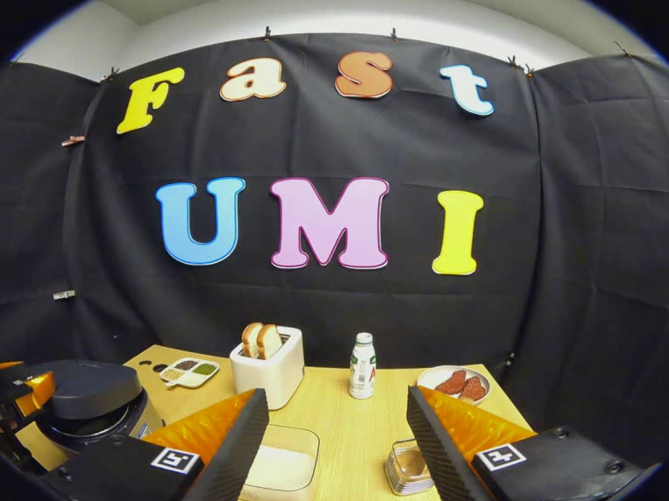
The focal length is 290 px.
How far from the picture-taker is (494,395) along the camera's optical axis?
55.4 centimetres

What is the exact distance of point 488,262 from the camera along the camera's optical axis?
0.879m

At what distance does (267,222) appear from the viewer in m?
0.867

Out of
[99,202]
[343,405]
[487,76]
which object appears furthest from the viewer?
[487,76]

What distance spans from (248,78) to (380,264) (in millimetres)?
889

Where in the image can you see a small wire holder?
(407,467)

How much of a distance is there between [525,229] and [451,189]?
1.133 feet

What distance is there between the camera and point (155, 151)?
2.491 feet

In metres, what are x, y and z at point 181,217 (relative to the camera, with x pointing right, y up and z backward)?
(-0.502, 0.129, -0.832)

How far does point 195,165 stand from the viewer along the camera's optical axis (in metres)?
0.812

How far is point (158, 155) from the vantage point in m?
0.765

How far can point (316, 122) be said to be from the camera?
848 millimetres

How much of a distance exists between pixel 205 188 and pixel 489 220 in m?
0.962

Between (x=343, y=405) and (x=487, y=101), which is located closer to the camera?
(x=343, y=405)

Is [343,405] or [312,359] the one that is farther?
[312,359]

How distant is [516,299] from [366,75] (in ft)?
3.574

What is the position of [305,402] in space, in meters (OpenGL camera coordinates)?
(-0.074, -0.432, -0.613)

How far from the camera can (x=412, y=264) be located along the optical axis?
34.78 inches
